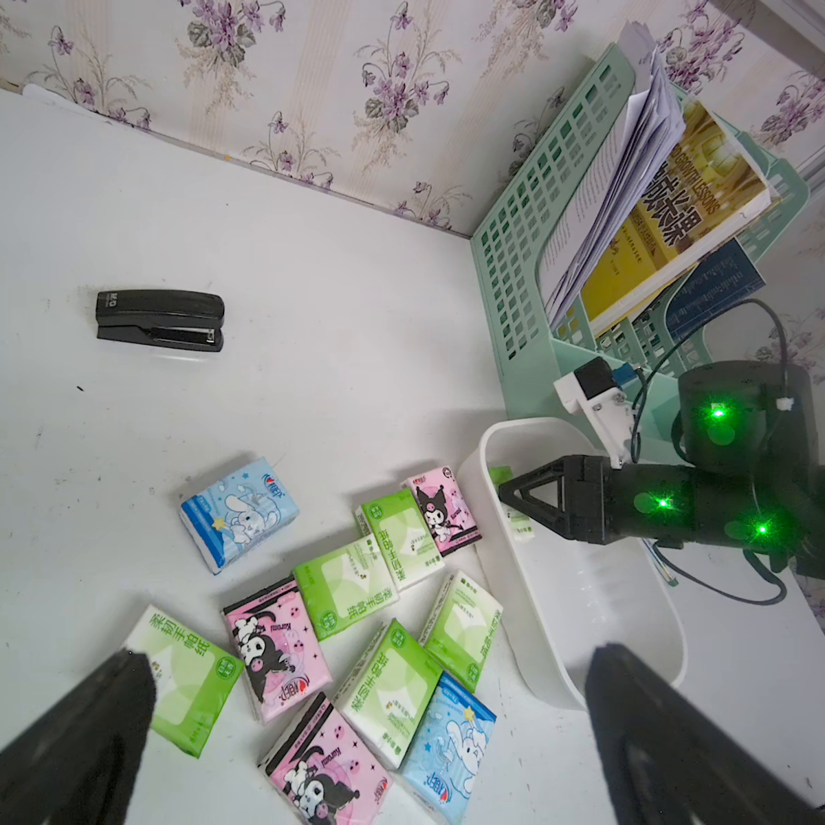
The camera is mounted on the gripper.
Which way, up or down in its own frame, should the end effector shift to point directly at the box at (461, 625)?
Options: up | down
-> down
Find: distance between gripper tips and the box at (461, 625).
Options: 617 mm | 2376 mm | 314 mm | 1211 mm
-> 314 mm
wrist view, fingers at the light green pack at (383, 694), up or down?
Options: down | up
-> down
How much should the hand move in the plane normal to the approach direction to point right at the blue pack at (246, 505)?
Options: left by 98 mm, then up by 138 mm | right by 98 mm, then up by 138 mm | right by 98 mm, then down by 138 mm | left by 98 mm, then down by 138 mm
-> left by 98 mm, then down by 138 mm
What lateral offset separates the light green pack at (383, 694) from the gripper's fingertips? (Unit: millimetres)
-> Right by 8 mm.
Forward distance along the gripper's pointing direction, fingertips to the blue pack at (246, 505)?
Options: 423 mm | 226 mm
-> 226 mm
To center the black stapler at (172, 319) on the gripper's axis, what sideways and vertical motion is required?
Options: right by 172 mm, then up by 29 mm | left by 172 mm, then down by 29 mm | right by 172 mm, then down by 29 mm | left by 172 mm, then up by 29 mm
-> left by 172 mm, then down by 29 mm
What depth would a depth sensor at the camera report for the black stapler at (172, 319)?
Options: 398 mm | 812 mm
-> 398 mm
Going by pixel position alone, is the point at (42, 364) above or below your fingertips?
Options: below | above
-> above
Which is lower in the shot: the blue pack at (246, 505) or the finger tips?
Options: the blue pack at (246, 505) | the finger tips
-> the finger tips
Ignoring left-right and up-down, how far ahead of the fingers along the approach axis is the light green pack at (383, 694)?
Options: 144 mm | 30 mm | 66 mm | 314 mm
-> 144 mm
